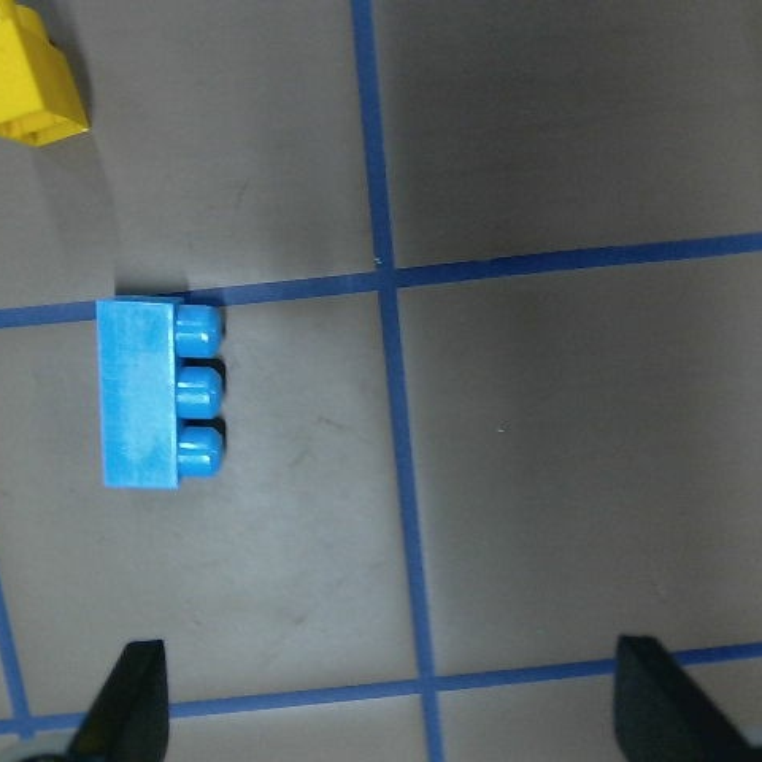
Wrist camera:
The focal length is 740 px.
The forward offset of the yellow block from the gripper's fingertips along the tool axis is sixteen centimetres.
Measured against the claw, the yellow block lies left.
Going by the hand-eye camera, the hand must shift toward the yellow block up.
